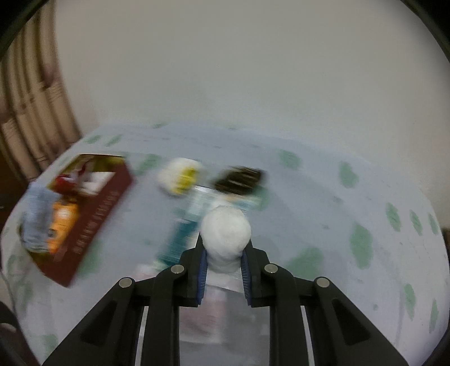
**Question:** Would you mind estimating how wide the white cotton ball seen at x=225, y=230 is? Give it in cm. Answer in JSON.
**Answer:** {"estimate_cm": 2.8}

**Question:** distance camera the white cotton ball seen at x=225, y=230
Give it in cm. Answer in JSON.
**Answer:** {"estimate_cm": 9.5}

